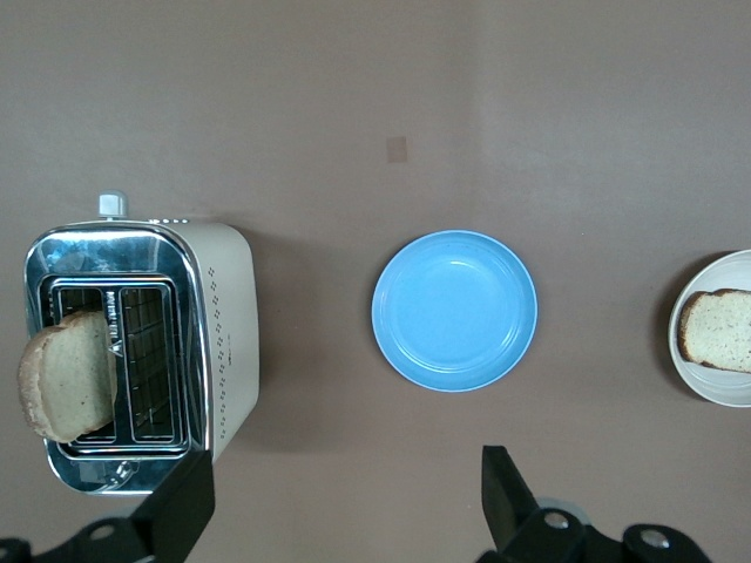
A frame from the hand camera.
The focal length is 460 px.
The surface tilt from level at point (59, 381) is 78 degrees.
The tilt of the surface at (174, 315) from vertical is 85 degrees.
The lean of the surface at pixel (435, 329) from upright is 89 degrees.
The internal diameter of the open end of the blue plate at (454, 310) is 183 mm.
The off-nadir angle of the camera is 8 degrees.
